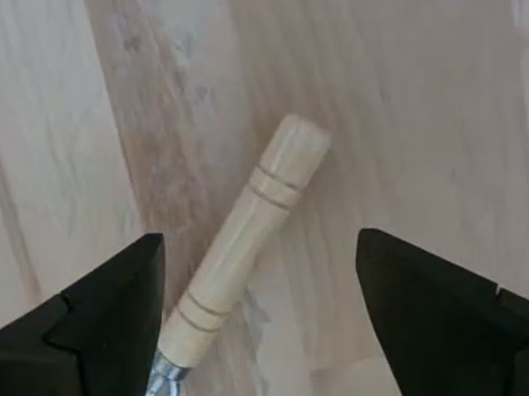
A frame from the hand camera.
From the image, the width of the wooden handle is estimated at 0.014 meters.
The estimated length of the wooden handle is 0.089 meters.
The camera is separated from the wooden handle by 0.141 meters.
